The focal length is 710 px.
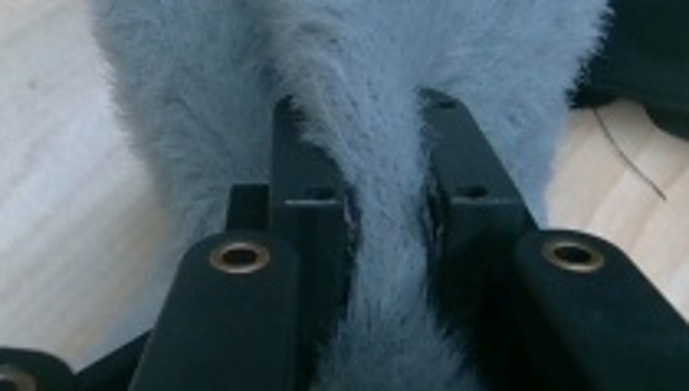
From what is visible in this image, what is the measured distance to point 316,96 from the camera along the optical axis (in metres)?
0.102

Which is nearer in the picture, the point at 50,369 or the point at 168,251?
the point at 50,369

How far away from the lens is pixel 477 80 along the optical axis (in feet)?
0.403

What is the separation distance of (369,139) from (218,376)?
1.83 inches

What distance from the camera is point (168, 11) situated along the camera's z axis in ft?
0.404

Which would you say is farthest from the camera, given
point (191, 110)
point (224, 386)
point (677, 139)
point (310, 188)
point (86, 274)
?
point (677, 139)

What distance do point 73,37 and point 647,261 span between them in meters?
0.173

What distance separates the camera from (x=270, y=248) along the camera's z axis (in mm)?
80

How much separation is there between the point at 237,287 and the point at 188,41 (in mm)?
65

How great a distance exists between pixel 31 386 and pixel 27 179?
12.4cm

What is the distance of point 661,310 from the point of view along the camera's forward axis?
0.229 ft

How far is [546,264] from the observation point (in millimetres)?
77

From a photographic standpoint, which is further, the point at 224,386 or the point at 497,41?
the point at 497,41

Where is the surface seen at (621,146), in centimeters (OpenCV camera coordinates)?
(8.4, -1.5, 22.0)

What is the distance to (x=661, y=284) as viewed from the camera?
208 mm

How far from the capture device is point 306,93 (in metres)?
0.103

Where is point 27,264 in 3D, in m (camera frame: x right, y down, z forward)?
(-0.075, 0.016, 0.167)

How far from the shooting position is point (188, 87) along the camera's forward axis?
4.83 inches

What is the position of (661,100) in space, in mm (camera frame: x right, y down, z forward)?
(92, -28, 209)

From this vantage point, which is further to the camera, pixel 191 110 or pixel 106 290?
pixel 106 290

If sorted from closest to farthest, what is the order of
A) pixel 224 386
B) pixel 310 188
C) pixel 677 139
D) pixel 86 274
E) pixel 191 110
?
pixel 224 386 < pixel 310 188 < pixel 191 110 < pixel 86 274 < pixel 677 139

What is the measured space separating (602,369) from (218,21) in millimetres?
89

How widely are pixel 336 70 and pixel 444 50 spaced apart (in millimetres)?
27
